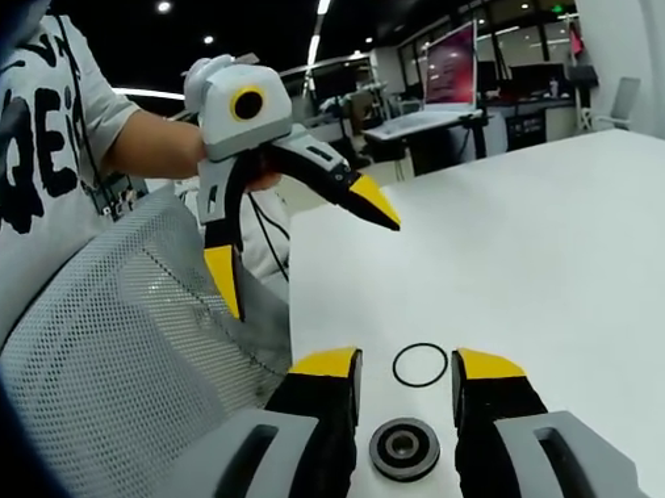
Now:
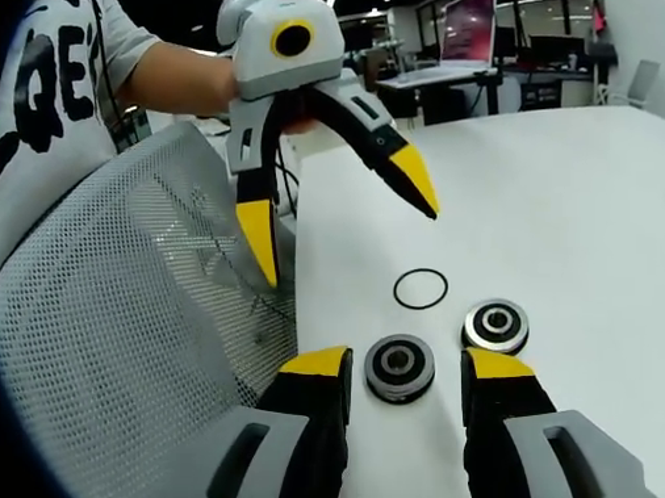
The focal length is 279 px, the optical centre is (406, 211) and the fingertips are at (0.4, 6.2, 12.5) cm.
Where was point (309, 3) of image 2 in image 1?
[260, 71]
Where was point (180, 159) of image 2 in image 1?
[167, 232]
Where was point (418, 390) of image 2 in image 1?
[423, 471]
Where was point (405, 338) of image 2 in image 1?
[408, 422]
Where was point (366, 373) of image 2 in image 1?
[371, 455]
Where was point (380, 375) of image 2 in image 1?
[385, 459]
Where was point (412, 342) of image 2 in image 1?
[415, 426]
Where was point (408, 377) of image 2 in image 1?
[413, 461]
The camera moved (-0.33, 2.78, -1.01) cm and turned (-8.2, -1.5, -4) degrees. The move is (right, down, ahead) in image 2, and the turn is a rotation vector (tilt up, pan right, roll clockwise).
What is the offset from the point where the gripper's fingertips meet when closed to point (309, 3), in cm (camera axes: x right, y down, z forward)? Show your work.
Same point in image 1: (260, 71)
Lens distortion: too large to triangulate
Depth ≈ 13.3 cm
Right of the camera ≈ -6.2 cm
Down from the camera ≈ -13.3 cm
From the fingertips = (right, down, depth) − fingertips = (-6.2, -13.3, 13.3) − (0.4, 6.2, 12.5) = (-6.6, -19.5, 0.8) cm
Between the fingers? no
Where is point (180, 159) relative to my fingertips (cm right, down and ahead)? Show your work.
Same point in image 1: (167, 232)
Lens distortion: too large to triangulate
Depth ≈ 18.7 cm
Right of the camera ≈ -20.4 cm
Down from the camera ≈ -4.7 cm
From the fingertips = (right, down, depth) − fingertips = (-20.4, -4.7, 18.7) − (0.4, 6.2, 12.5) = (-20.8, -10.9, 6.2) cm
Between the fingers? no
